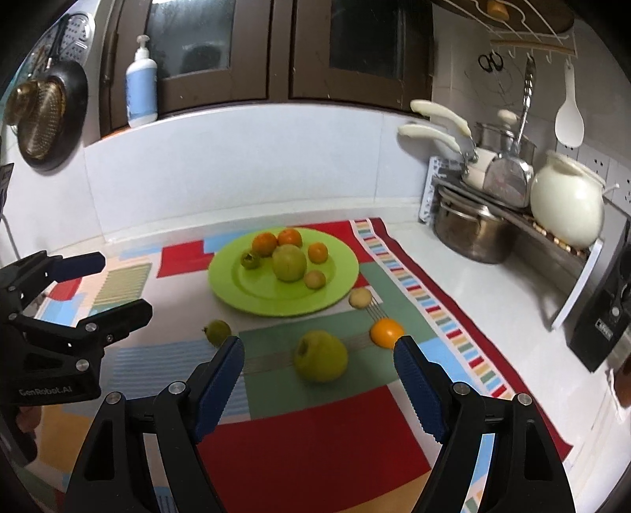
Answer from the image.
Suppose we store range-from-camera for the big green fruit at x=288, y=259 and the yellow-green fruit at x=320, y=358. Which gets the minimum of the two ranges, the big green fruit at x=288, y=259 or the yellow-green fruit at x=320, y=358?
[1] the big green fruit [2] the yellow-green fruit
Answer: 2
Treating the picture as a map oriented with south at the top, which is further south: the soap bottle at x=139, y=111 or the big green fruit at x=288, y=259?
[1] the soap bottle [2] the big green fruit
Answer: 1
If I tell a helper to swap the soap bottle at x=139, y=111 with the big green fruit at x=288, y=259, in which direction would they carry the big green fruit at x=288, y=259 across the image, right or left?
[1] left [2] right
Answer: 1
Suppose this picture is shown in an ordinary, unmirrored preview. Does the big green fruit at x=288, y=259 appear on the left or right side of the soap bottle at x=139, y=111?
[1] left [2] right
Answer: 2
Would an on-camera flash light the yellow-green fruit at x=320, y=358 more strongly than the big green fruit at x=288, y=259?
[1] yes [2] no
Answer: 1
